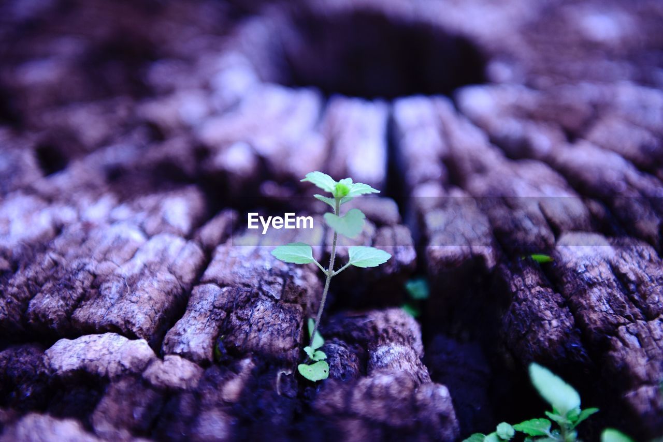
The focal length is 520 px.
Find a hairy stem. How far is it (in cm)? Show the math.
Position in the image: (328, 278)
Edges: (312, 347), (340, 200)
Span in pixels = sqrt((340 - 312)^2 + (347 - 200)^2) = 150 px
True span: about 3.2 cm
Distance from the camera = focal length * true span / span in pixels = 520 * 3.2 / 150 = 11.1 cm
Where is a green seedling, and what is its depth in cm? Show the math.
Position in the image: (355, 257)
Edges: (310, 378), (345, 179)
Span in pixels = sqrt((345 - 310)^2 + (378 - 179)^2) = 202 px
True span: about 4.1 cm
Distance from the camera = focal length * true span / span in pixels = 520 * 4.1 / 202 = 10.6 cm
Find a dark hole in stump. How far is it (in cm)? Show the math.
Position in the image: (376, 57)
Edges: (284, 49), (483, 65)
Span in pixels = sqrt((483 - 284)^2 + (65 - 49)^2) = 200 px
True span: about 8.5 cm
Distance from the camera = focal length * true span / span in pixels = 520 * 8.5 / 200 = 22.1 cm
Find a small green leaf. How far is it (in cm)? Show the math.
Position in the image: (553, 389)
Edges: (530, 366), (577, 408)
Span in pixels = sqrt((577 - 530)^2 + (408 - 366)^2) = 63 px
True span: about 1.1 cm
Distance from the camera = focal length * true span / span in pixels = 520 * 1.1 / 63 = 9.1 cm
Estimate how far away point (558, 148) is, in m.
0.144
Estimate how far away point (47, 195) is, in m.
0.133
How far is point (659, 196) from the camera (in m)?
0.129
